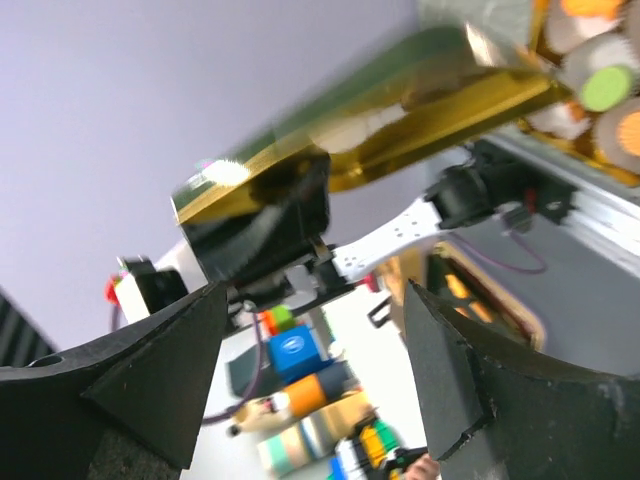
**Would moving the gripper 400 mm in its pointing direction leave it still before the green lid near 610,85? True or false?**
False.

**Tell me the sideways distance I'd have to cover to line up with the green lid near 610,85. (Unit: mm) Tell me briefly.**
For the green lid near 610,85: 292 mm to the right.

